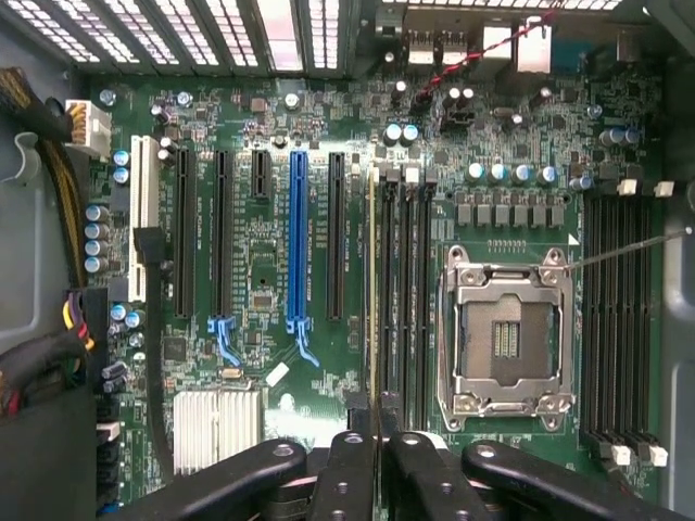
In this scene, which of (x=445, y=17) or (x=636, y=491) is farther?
(x=636, y=491)

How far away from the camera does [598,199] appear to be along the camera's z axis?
0.233 m

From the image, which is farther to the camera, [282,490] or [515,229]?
[515,229]

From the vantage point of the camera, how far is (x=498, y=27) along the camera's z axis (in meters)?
0.211

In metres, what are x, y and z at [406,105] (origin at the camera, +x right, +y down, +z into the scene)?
(0.034, -0.089, 0.238)

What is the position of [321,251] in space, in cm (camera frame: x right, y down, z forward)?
(-1.3, -0.8, 23.6)

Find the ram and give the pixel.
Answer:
[373,303]

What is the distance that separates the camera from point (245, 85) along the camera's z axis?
0.235 m

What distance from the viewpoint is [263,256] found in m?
0.235

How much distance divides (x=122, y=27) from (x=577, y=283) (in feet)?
0.863

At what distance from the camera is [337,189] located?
230mm

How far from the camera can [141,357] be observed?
23.3 cm

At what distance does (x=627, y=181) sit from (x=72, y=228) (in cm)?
29.0

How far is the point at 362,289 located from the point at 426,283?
35 mm

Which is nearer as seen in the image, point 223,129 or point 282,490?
point 282,490

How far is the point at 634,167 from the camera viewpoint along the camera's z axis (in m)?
0.238

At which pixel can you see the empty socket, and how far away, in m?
(506, 337), 0.237 m

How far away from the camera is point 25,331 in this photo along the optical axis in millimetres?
197

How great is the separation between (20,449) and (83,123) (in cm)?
14.8
